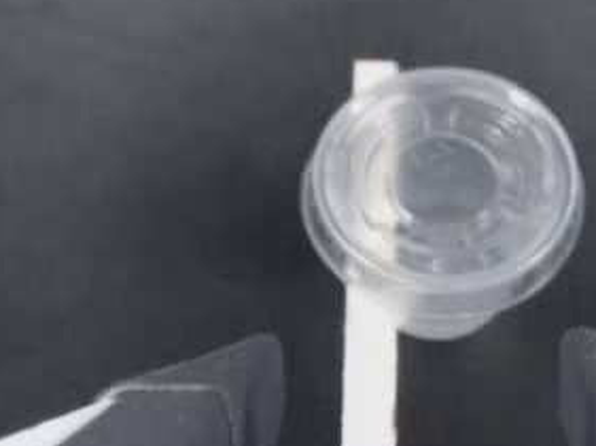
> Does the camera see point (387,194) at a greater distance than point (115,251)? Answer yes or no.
no
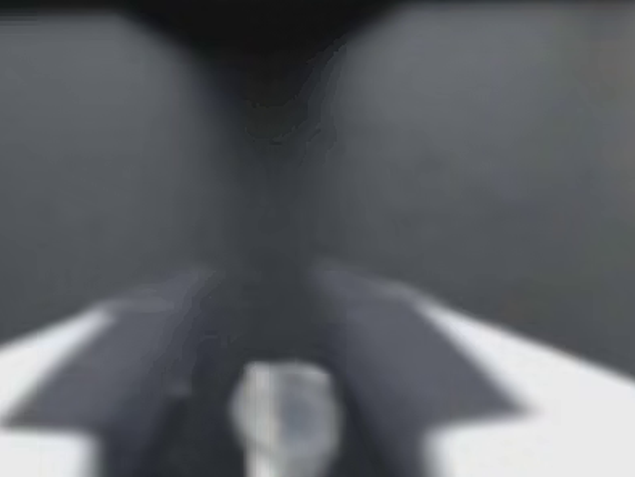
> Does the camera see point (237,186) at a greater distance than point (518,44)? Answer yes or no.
no
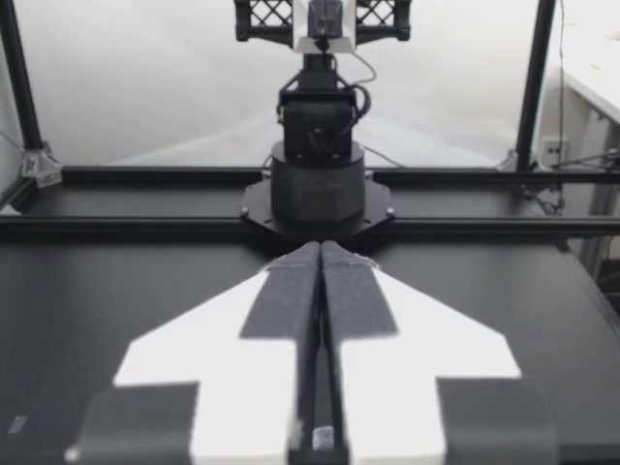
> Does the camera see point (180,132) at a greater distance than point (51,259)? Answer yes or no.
yes
